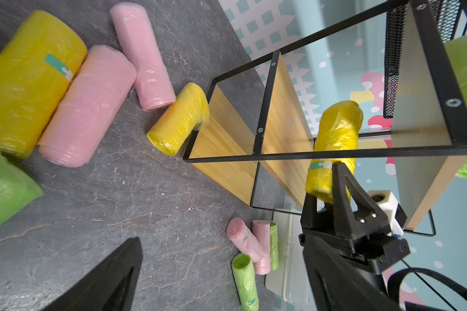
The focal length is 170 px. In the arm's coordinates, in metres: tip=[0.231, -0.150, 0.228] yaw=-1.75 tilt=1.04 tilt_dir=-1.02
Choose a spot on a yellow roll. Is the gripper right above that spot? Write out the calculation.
Yellow roll: at (22, 80)
Spot straight below the gripper: (90, 207)
Offset right in the image ≈ -0.075 m
Offset up in the image ≈ 0.118 m
Image right, in the arm's axes = (cos(yaw), sin(yaw)) = (cos(-1.75), sin(-1.75)) = (-0.178, -0.984)
Image up, in the arm's axes = (-sin(yaw), cos(yaw)) = (0.984, -0.178)
Move = offset right × image right + offset up × image up = -0.075 × (-0.178, -0.984) + 0.118 × (0.984, -0.178) = (0.129, 0.053) m
New position = tip + move = (0.231, -0.150) + (0.129, 0.053) = (0.360, -0.097) m
Distance to move = √(0.129² + 0.053²) = 0.139 m
Lined up (within 0.02 m)? 0.139 ≥ 0.02, so no
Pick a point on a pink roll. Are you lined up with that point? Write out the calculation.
Pink roll: at (90, 107)
Spot straight below the gripper: (90, 207)
Offset right in the image ≈ -0.024 m
Offset up in the image ≈ 0.109 m
Image right, in the arm's axes = (cos(yaw), sin(yaw)) = (cos(-1.75), sin(-1.75)) = (-0.178, -0.984)
Image up, in the arm's axes = (-sin(yaw), cos(yaw)) = (0.984, -0.178)
Move = offset right × image right + offset up × image up = -0.024 × (-0.178, -0.984) + 0.109 × (0.984, -0.178) = (0.112, 0.004) m
New position = tip + move = (0.231, -0.150) + (0.112, 0.004) = (0.343, -0.146) m
Distance to move = √(0.112² + 0.004²) = 0.112 m
Lined up (within 0.02 m)? 0.112 ≥ 0.02, so no
